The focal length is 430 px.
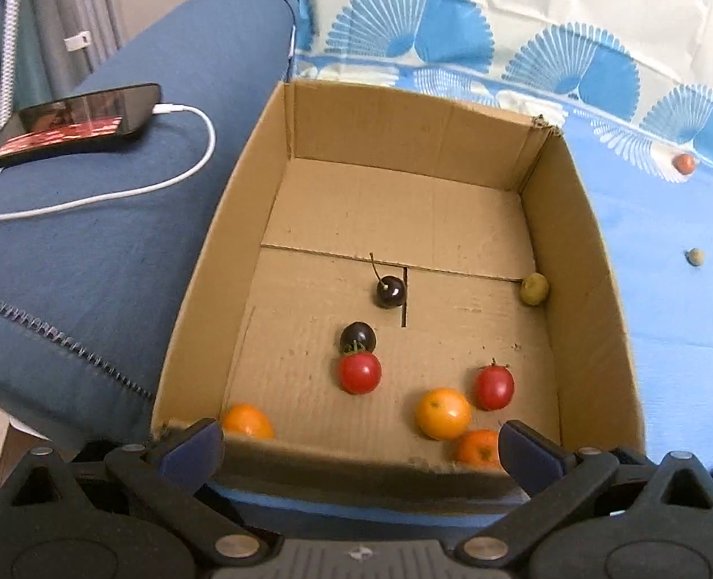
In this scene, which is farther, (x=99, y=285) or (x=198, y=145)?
(x=198, y=145)

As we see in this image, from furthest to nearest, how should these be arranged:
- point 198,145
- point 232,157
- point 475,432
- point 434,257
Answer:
point 434,257, point 232,157, point 198,145, point 475,432

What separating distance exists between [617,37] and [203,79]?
657mm

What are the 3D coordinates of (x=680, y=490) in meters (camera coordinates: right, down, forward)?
(0.073, 0.044, 0.066)

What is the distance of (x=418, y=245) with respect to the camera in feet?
1.30

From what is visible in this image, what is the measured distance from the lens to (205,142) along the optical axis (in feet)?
1.02

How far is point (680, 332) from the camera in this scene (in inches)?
15.57

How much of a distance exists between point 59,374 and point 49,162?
6.60 inches

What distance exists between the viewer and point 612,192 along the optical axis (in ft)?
1.71

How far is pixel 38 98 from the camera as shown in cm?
56.4

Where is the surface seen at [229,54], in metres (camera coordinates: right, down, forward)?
(-0.141, -0.263, 0.403)

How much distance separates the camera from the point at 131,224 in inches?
10.05

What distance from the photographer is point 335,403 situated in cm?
30.6

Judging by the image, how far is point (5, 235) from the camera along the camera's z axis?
20.4cm

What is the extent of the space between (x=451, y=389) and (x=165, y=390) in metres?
0.19

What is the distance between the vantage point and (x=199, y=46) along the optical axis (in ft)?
1.26

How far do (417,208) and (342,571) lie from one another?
1.315 feet

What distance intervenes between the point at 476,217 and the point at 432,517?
0.29 meters

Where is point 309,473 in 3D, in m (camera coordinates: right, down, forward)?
(-0.026, 0.100, 0.215)

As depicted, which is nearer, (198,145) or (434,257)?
(198,145)

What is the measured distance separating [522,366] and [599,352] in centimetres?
7.8

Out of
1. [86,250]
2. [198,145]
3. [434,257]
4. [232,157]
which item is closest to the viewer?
[86,250]
